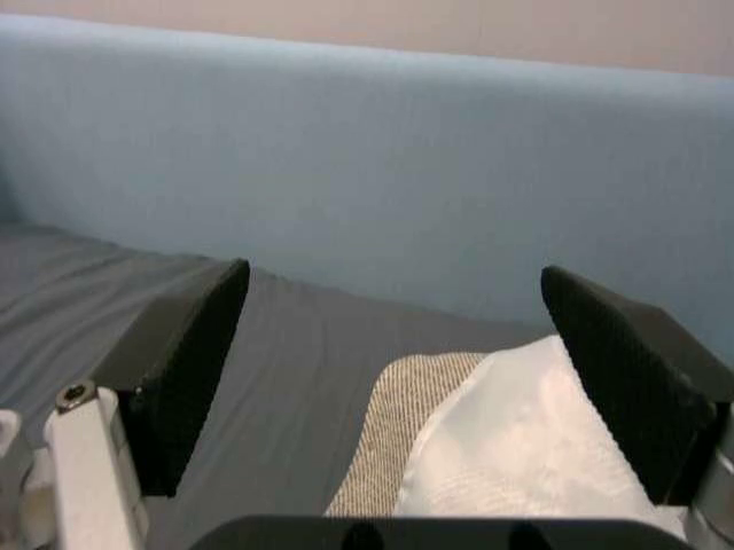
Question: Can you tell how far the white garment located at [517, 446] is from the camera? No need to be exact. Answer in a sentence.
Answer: From the lens, the white garment located at [517, 446] is about 13 inches away.

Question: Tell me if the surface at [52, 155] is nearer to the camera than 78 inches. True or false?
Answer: True.

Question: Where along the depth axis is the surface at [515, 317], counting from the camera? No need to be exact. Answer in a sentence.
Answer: Looking through the camera, the surface at [515, 317] is about 29 inches away.

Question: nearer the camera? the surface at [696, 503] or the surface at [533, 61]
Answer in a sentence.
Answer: Between the surface at [696, 503] and the surface at [533, 61], the one more in the foreground is the surface at [696, 503].

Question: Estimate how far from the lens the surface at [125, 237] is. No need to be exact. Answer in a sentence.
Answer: The distance between the camera and the surface at [125, 237] comes out to 33 inches.

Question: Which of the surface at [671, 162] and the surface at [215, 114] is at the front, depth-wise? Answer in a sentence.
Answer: Weighing the surface at [671, 162] against the surface at [215, 114] for camera distance, the nearer is the surface at [671, 162].

